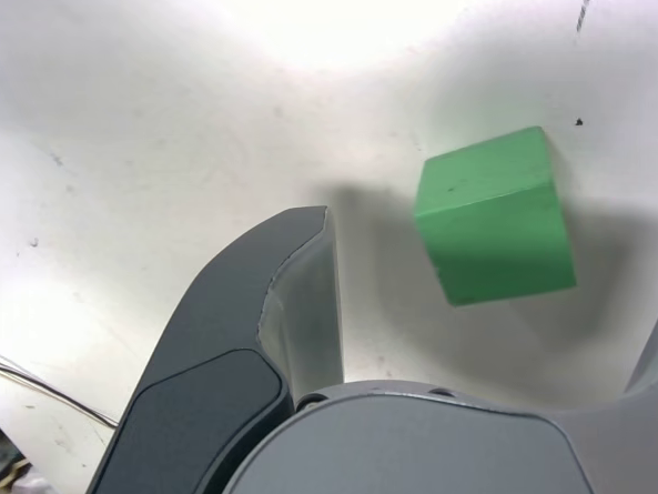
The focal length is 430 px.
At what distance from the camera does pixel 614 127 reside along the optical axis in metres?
0.139

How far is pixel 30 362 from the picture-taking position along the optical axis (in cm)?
36.1

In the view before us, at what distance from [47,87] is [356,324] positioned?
0.183 metres

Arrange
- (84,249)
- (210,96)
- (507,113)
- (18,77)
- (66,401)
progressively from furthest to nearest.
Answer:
(66,401) → (84,249) → (18,77) → (210,96) → (507,113)

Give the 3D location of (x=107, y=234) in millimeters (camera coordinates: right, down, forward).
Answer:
(-123, -7, 238)

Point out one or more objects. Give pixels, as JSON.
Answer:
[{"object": "thin dark cable", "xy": [49, 389]}]

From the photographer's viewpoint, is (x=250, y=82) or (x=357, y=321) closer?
(x=250, y=82)

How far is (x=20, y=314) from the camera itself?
0.317 meters

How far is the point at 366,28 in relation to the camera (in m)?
0.142

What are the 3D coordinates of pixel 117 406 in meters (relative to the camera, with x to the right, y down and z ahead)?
(-0.183, 0.138, 0.369)

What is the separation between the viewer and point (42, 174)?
22.4cm

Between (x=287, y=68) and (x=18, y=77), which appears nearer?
(x=287, y=68)

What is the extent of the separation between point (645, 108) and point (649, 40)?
20mm

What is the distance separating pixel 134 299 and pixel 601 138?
254 mm

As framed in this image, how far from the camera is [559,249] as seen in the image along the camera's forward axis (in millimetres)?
123

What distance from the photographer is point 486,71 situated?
0.460ft

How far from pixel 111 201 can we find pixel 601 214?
0.727 ft

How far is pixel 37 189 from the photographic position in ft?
0.762
